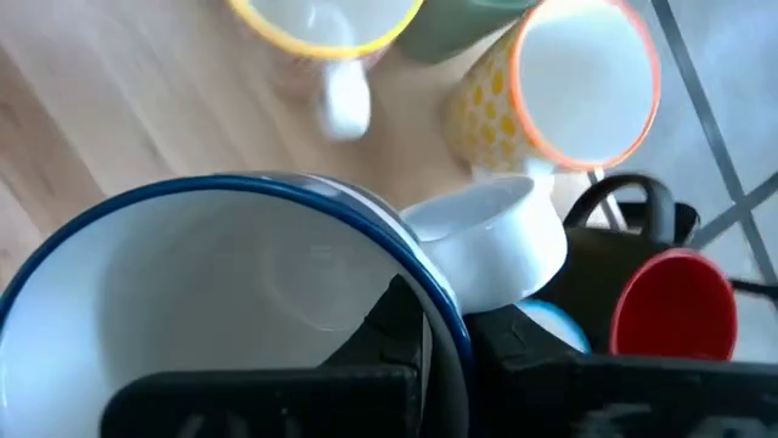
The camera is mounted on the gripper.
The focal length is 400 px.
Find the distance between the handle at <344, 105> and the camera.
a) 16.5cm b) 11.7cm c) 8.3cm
a
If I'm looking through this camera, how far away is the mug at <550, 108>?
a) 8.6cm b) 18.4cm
b
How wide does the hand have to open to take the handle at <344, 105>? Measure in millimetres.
20mm
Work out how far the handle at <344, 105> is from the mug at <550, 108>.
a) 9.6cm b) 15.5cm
a
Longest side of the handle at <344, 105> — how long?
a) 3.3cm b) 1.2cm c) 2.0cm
a
